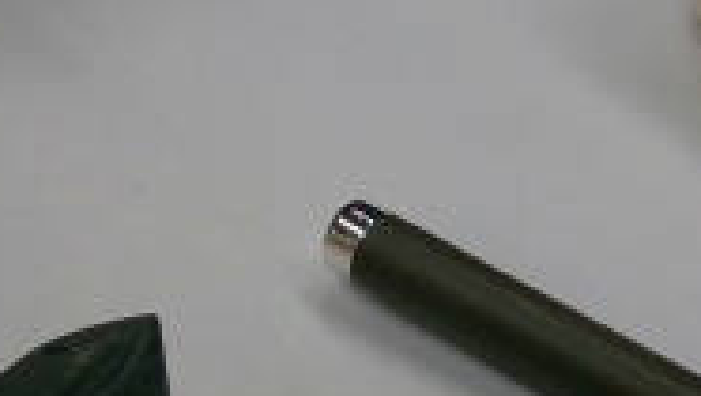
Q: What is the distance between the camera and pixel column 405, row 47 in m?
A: Looks like 0.28 meters.
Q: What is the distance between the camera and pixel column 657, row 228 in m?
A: Looks like 0.21 meters.
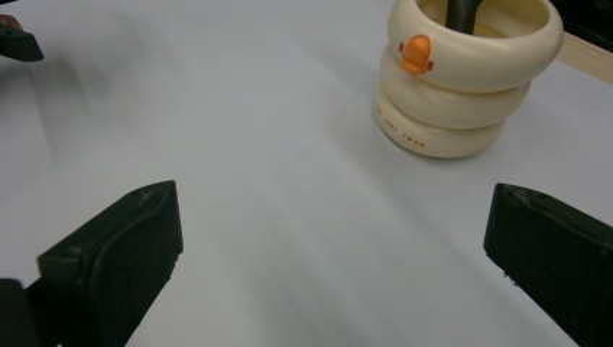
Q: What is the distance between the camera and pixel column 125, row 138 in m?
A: Looks like 0.27 meters.
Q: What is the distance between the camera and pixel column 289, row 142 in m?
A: Looks like 0.26 meters.
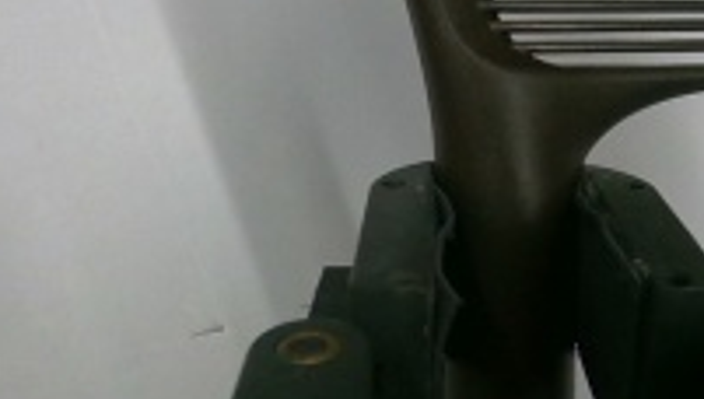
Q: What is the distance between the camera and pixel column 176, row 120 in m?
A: Looks like 0.16 meters.
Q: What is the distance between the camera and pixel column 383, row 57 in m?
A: Looks like 0.16 meters.
